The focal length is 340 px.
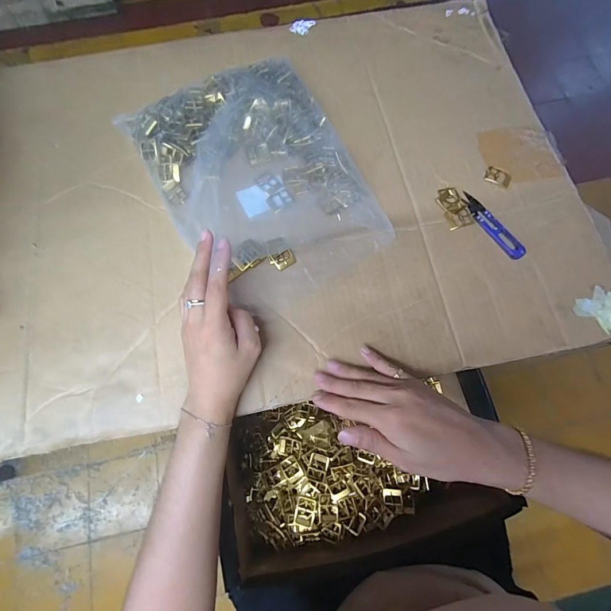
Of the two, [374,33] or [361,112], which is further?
[374,33]

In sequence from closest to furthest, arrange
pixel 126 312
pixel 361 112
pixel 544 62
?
pixel 126 312 < pixel 361 112 < pixel 544 62

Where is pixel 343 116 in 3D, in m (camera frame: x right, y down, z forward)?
(0.051, -0.250, 0.446)

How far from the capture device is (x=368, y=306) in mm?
376

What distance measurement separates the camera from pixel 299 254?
0.39 metres

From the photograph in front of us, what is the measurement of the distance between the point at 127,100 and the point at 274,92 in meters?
0.21

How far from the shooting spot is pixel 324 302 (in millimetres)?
377

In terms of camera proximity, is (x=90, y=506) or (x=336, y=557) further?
(x=90, y=506)

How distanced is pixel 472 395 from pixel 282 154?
15.39 inches

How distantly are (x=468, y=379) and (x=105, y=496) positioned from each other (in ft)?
3.47

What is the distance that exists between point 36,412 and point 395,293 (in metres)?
0.40

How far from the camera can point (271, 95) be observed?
43.2cm

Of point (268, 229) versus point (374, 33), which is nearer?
point (268, 229)

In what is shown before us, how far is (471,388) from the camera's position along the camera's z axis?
1.404ft

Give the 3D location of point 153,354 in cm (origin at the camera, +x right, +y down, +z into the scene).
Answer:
(-16.3, 5.2, 36.1)

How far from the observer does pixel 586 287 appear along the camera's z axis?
0.38 meters

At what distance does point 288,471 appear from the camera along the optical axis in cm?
43.0

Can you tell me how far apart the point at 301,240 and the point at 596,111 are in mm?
1708

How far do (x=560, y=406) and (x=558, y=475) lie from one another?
40.96 inches

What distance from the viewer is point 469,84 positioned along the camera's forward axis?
1.531 ft

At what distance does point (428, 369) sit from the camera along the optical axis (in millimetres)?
356

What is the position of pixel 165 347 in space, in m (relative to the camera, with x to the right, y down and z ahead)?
(-0.152, 0.045, 0.364)

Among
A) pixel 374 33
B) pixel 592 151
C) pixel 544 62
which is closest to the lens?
pixel 374 33
